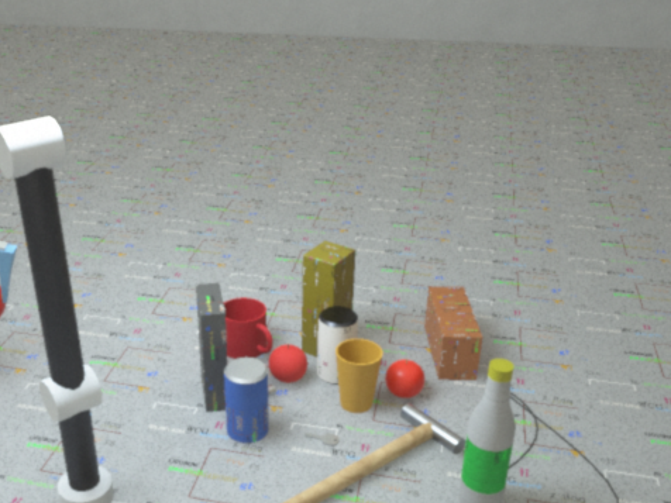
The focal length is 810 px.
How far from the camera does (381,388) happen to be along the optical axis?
139.0 cm

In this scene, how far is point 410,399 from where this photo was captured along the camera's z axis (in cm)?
136.5

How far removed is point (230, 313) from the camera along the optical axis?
1489 millimetres

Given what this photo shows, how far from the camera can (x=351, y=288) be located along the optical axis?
1441mm

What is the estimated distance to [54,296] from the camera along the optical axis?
950 mm

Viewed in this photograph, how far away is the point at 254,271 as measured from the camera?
68.89 inches

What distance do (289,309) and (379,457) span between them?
481mm

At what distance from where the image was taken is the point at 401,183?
87.26 inches

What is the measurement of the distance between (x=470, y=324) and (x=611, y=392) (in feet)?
0.838

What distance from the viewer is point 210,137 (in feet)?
8.291

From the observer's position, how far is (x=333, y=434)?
126.9cm

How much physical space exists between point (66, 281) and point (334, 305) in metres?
0.551

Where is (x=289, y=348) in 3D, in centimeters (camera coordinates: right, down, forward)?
(-7.8, 16.5, 137.5)

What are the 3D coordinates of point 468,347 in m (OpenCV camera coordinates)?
(0.221, 0.161, 1.390)

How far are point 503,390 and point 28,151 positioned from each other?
0.647 m

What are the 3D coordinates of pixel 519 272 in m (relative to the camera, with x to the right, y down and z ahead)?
(0.387, 0.046, 1.782)
